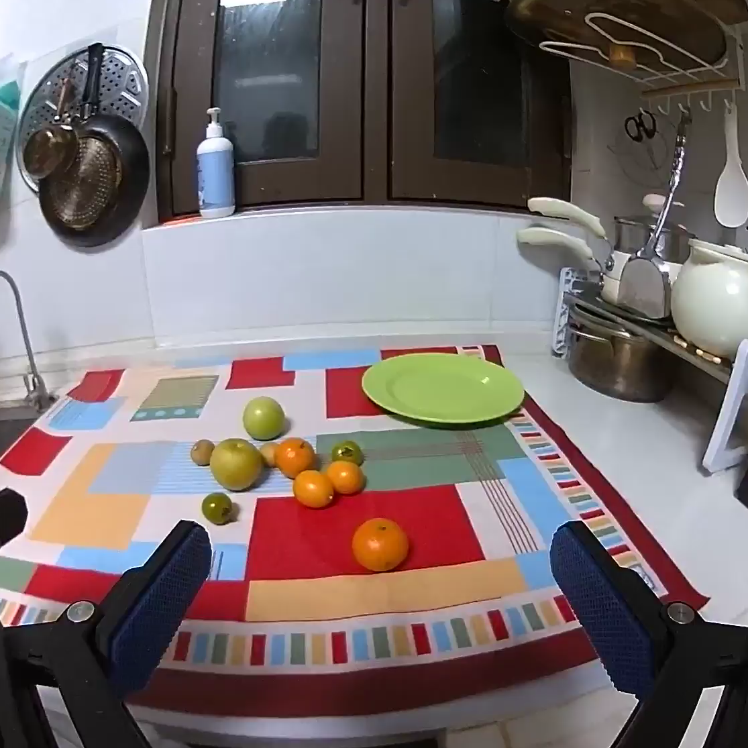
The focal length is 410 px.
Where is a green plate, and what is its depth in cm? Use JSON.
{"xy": [433, 388], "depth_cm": 57.8}
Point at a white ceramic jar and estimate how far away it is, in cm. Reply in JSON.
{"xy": [723, 300], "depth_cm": 33.3}
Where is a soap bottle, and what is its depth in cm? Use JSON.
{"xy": [216, 148], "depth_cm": 51.5}
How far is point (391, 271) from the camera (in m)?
0.64
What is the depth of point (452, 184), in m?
0.65
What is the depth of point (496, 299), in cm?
68.6
